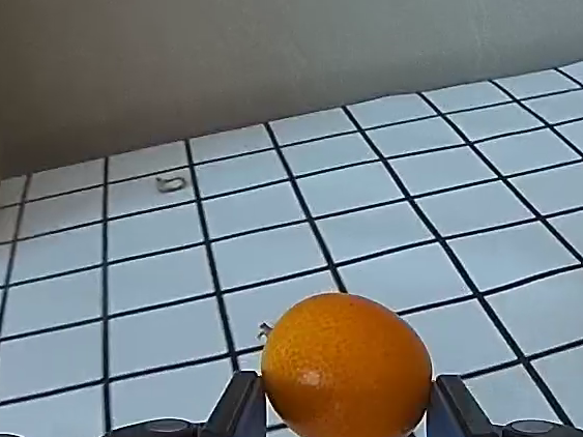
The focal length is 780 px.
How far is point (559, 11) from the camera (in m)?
0.500
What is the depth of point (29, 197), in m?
0.405
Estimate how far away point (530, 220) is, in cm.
34.1
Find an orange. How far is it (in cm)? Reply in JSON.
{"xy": [346, 372], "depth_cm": 14.2}
